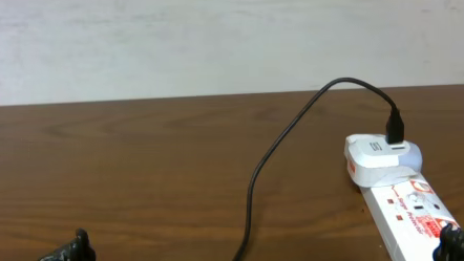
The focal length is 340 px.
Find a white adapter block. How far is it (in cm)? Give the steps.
Position in the image: (412, 215)
Edges: (385, 245), (451, 216)
Span in the image = √((451 − 385)² + (245 − 216)²) = 72 px
Physical span ≈ 6.4 cm
Depth = focal length × physical span ÷ span in the image = 340 × 6.4 ÷ 72 = 30.2 cm
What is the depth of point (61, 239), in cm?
32.9
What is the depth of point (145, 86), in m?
0.600
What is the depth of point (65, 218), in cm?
35.5
